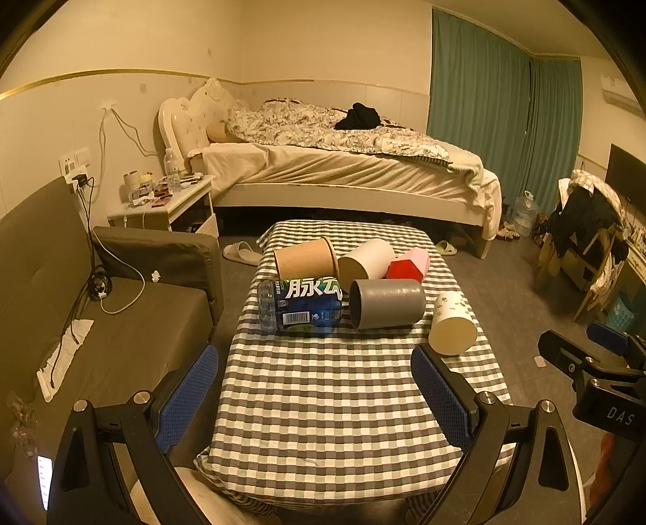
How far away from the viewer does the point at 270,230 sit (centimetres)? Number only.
63.1

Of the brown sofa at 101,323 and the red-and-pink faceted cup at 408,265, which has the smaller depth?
red-and-pink faceted cup

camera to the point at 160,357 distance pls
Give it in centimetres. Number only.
50.8

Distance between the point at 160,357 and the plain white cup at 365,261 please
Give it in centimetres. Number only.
52.6

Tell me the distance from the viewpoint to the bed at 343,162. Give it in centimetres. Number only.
121.0

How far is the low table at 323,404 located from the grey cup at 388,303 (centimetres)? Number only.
15.2

